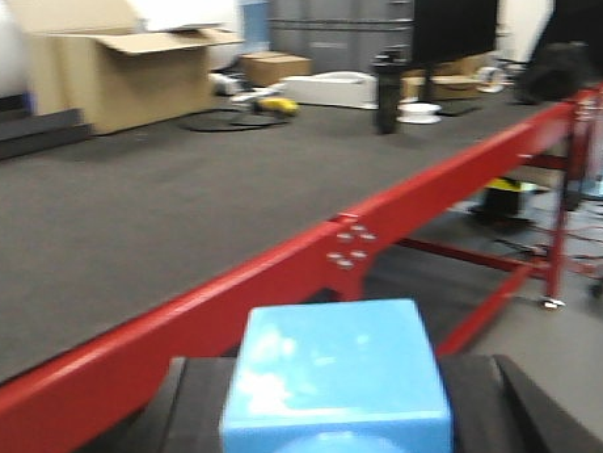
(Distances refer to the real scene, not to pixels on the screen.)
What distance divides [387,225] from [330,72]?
3.854 feet

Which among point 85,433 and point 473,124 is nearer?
point 85,433

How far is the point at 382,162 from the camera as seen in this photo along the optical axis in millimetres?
1387

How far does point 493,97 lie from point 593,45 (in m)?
0.48

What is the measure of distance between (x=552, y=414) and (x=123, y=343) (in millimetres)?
695

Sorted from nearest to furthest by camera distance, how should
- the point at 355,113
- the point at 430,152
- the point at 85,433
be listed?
the point at 85,433 → the point at 430,152 → the point at 355,113

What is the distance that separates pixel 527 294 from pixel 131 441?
2342 mm

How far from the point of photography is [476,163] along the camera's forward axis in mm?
1453

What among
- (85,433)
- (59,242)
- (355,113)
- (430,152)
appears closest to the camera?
(85,433)

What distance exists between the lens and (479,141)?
1.53m

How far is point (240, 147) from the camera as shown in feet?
5.07

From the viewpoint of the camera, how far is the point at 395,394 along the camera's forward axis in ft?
0.31

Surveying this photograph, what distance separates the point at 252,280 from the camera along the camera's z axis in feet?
2.97

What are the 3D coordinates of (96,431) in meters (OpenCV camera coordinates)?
(-0.223, 0.224, 0.729)

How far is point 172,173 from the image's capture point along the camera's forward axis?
135.6 cm

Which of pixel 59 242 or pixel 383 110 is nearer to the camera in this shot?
pixel 59 242

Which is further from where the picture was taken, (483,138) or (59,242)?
(483,138)

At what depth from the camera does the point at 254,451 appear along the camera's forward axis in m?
0.09

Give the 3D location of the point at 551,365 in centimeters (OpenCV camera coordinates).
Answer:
(72.6, 40.5, 186.7)

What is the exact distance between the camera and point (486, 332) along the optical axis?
204.8 centimetres

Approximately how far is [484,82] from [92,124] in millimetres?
1215

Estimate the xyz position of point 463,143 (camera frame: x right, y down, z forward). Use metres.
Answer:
(0.382, -0.196, 1.523)

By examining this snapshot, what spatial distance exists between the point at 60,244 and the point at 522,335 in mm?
1494
